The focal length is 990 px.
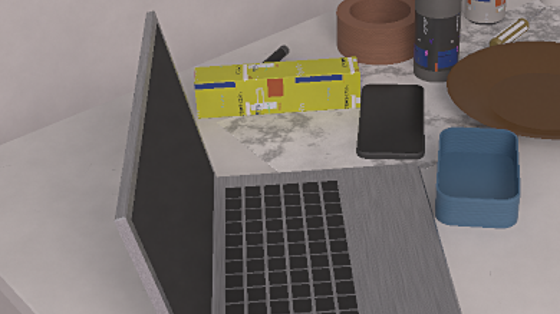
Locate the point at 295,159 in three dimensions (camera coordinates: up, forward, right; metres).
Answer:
(-0.003, 1.037, 0.016)

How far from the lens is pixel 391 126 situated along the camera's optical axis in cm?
106.6

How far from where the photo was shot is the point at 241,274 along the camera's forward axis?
86.7cm

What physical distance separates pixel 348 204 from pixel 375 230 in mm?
48

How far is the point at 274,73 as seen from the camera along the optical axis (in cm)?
109.9

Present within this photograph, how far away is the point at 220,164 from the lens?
3.408 ft

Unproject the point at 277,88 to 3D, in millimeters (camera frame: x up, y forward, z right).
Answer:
(76, 1098, -2)

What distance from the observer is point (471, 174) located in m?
0.99

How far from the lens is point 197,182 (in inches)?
35.13

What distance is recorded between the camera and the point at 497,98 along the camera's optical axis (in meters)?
1.11

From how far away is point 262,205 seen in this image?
95.2 centimetres
